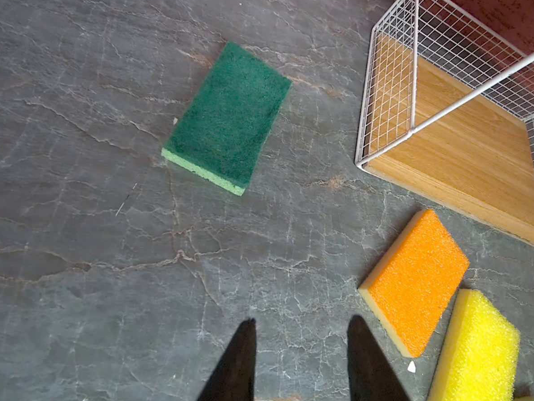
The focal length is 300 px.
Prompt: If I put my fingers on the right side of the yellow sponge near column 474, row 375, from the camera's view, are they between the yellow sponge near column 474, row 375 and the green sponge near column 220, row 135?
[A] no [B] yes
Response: A

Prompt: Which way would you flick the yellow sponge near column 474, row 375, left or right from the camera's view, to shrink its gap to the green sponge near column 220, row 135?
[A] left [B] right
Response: A

